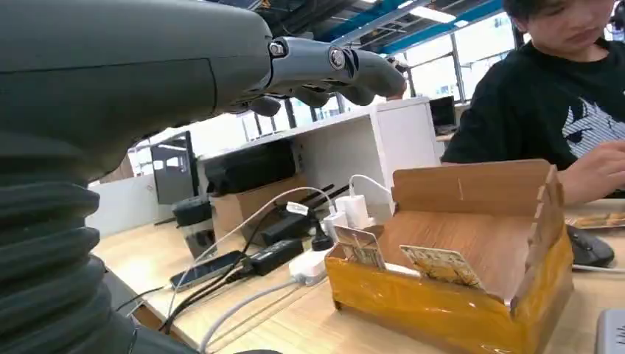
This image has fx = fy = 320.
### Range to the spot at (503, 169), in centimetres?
Roughly 36.6 centimetres from the viewpoint.

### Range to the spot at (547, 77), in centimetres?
Roughly 65.5 centimetres from the viewpoint.

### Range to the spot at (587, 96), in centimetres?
Roughly 62.7 centimetres from the viewpoint.

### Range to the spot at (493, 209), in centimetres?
Roughly 38.6 centimetres from the viewpoint.

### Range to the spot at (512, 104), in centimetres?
Roughly 68.5 centimetres from the viewpoint.

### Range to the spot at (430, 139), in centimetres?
Roughly 71.5 centimetres from the viewpoint.

